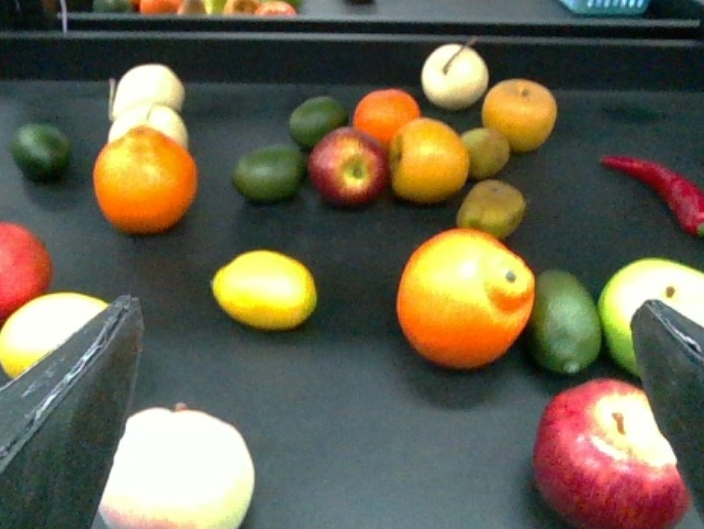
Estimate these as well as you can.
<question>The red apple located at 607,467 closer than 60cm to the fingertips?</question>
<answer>Yep</answer>
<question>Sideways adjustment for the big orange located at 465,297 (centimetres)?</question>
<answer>right 8.2</answer>
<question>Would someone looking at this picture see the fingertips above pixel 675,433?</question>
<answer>Yep</answer>
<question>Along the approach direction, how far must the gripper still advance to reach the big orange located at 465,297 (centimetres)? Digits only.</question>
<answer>24.4</answer>
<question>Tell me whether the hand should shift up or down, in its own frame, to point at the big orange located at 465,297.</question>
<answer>down</answer>
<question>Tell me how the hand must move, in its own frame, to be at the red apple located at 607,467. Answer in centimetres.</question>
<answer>right 13.2 / down 20.8 / forward 11.8</answer>
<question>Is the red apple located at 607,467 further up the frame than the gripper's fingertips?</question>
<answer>Nope</answer>
